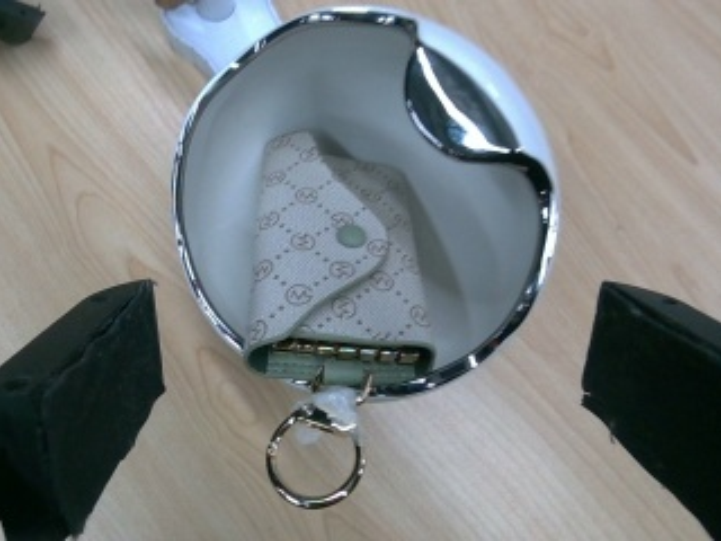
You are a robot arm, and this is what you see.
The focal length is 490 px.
(1) Please report the distance between the lens and the spot at [503, 100].
Solution: Approx. 14.3 centimetres.
(2) Point to the dish, then give the depth in cm.
Solution: [201, 125], 16.6 centimetres
